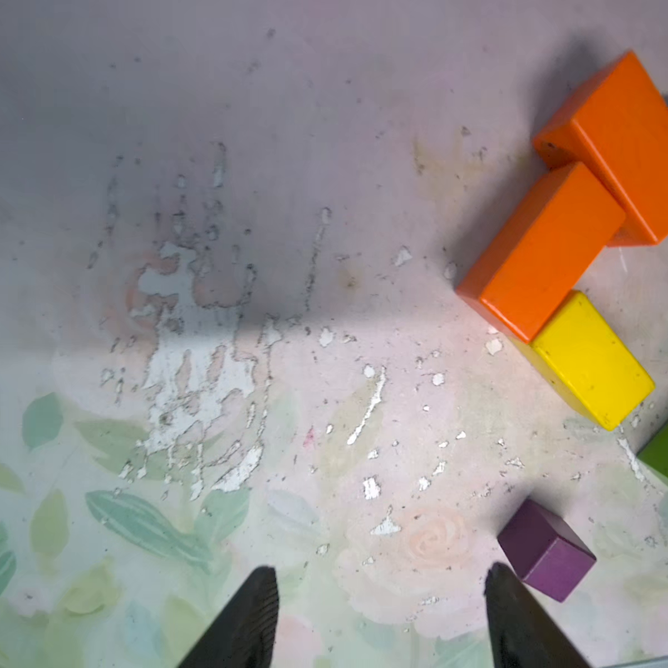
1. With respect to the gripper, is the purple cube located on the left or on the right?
Right
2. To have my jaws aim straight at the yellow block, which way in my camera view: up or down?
Up
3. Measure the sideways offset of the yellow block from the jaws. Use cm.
8.1 centimetres right
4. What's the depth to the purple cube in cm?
Approximately 17.8 centimetres
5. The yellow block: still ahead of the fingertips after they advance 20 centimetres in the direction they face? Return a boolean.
False
